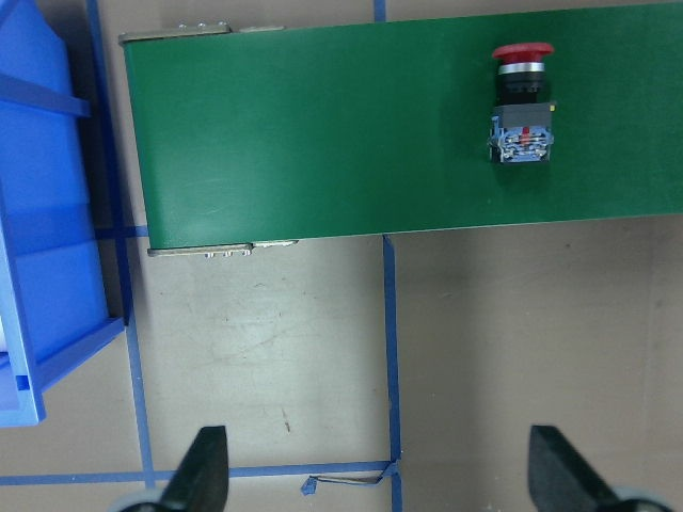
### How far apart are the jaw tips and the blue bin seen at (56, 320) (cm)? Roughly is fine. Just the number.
31

